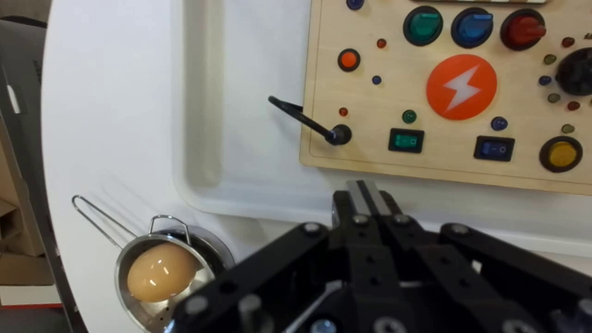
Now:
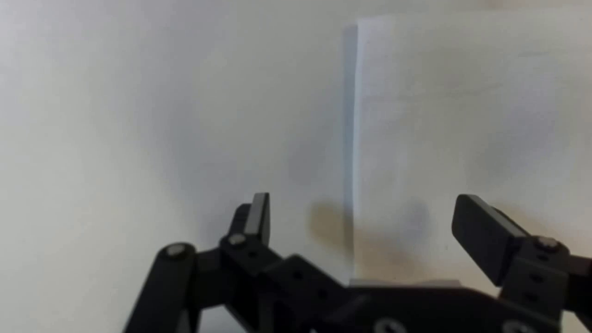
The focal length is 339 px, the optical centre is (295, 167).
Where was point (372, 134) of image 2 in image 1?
out of view
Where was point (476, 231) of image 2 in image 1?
on the gripper
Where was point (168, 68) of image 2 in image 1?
out of view
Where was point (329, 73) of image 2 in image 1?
out of view
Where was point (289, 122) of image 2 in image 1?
out of view
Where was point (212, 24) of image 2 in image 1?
out of view
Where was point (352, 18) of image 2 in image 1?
out of view
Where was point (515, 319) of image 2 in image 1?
on the gripper
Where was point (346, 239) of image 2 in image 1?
out of view
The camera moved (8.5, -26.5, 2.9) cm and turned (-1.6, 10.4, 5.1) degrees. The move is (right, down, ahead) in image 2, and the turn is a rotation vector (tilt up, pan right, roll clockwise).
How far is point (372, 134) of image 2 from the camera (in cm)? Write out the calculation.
Match in image 1: out of view, so can't triangulate
Estimated depth: about 17.2 cm
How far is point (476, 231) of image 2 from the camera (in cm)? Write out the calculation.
Match in image 1: it moves with the camera, so can't triangulate
Estimated depth: about 14.3 cm
